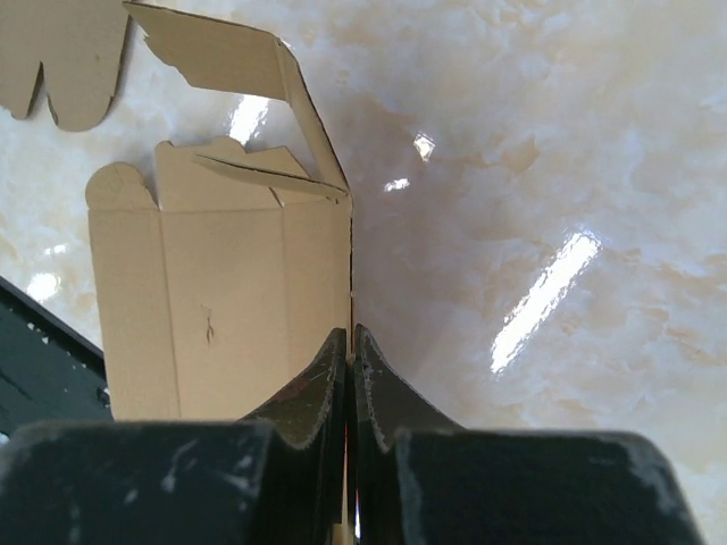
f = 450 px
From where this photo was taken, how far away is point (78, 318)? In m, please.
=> 0.342 m
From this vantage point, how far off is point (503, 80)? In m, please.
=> 0.229 m
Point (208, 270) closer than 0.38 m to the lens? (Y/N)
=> Y
